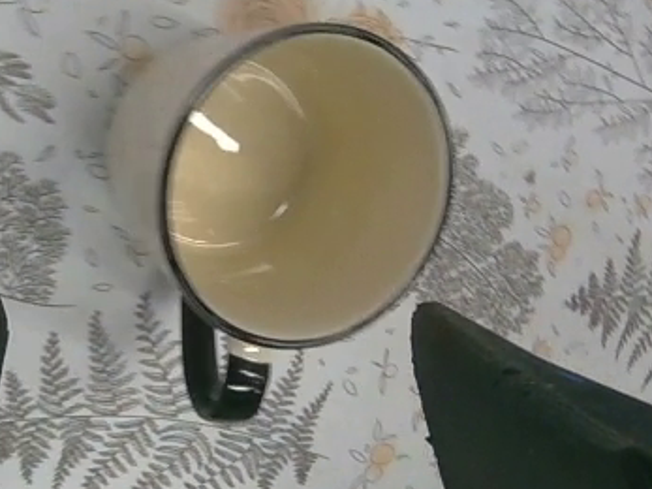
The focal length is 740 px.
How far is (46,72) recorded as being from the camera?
23.9 cm

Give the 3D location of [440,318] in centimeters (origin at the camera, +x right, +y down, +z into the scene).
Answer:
(2.0, 1.3, 13.6)

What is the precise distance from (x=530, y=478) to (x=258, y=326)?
118 millimetres

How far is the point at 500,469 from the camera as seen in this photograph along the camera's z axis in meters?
0.108

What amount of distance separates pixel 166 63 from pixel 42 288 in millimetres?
92

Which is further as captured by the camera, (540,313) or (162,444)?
(540,313)

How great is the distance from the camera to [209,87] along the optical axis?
0.173 metres

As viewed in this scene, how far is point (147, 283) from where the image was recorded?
275 millimetres

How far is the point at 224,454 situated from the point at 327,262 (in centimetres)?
11.3

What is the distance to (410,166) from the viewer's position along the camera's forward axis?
23.0 cm

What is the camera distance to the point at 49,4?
0.234m

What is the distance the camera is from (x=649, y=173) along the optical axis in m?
0.383

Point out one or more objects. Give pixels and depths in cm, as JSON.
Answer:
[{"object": "mug", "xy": [294, 185], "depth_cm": 28.3}]

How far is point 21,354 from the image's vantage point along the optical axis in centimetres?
25.9

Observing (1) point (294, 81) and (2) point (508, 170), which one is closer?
(1) point (294, 81)

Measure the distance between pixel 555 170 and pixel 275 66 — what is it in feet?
0.501

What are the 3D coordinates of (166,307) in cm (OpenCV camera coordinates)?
(-6.2, 2.4, 28.1)
